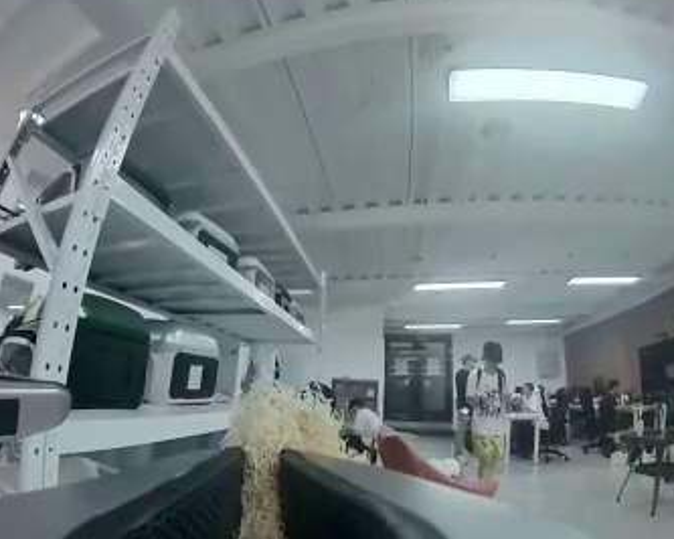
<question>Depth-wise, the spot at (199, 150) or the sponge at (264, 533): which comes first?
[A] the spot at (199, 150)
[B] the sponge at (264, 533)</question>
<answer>B</answer>
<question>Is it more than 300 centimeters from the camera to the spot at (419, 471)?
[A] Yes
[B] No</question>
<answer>B</answer>
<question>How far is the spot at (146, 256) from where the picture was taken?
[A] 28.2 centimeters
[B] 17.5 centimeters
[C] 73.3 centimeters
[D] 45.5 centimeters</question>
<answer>C</answer>
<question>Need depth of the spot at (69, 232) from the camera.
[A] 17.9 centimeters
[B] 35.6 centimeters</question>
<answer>B</answer>
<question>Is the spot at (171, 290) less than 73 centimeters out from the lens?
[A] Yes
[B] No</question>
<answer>B</answer>
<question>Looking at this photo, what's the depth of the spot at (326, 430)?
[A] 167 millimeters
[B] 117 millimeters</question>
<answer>B</answer>
